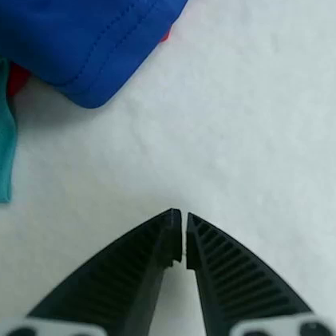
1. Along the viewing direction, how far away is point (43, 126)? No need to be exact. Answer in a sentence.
The depth is 180 mm.
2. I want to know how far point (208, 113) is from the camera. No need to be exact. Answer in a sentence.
Point (208, 113) sits about 169 mm away.
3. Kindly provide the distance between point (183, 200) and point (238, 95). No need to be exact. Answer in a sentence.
That's roughly 56 mm.
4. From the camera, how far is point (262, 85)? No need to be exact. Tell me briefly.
167 mm.
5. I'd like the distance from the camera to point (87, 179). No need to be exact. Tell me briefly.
173 mm.
